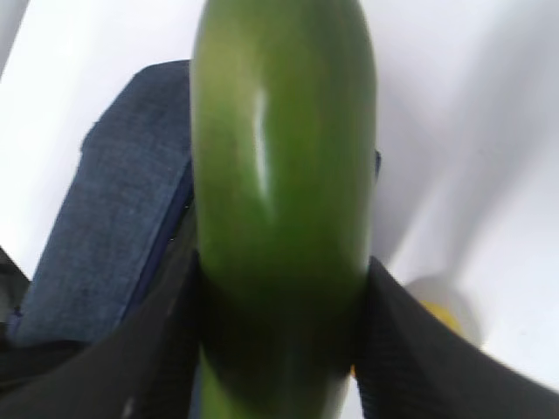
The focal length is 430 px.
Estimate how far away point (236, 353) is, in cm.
10.1
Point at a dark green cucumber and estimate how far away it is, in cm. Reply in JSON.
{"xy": [284, 96], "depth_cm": 8.2}
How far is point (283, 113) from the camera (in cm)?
8.3
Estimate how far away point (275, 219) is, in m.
0.088
